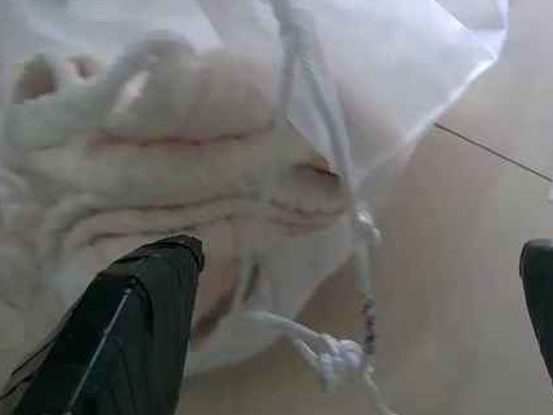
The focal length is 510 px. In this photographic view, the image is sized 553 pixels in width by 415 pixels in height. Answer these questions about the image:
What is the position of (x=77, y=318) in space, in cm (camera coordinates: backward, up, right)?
(-6.6, -1.4, -2.5)

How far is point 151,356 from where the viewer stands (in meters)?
0.07

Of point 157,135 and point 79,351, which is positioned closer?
point 79,351

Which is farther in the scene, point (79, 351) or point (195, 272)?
point (195, 272)

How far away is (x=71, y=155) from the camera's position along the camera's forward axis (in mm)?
126

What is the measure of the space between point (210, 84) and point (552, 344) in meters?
0.09

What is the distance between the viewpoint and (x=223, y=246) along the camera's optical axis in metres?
0.14

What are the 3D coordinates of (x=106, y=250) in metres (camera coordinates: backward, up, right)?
(-0.134, -0.011, -0.044)

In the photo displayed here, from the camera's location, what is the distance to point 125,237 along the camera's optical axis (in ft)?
0.44

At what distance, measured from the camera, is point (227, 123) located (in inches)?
5.06

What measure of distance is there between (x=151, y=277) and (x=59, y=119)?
0.203ft

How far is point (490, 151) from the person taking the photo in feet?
0.77

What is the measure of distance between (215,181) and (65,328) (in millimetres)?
74

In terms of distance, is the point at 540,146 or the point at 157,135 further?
the point at 540,146

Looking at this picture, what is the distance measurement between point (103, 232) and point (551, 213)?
0.17m

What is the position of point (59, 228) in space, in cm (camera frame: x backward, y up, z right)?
(-13.2, -0.5, -5.5)

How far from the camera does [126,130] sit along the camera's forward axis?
123mm

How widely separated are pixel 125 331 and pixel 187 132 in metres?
0.07

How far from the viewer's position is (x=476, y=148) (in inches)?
9.28

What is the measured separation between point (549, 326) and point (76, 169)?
10.8 centimetres

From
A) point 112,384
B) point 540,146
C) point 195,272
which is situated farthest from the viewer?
point 540,146

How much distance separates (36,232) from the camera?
136 mm

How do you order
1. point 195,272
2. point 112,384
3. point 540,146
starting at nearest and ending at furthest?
point 112,384
point 195,272
point 540,146
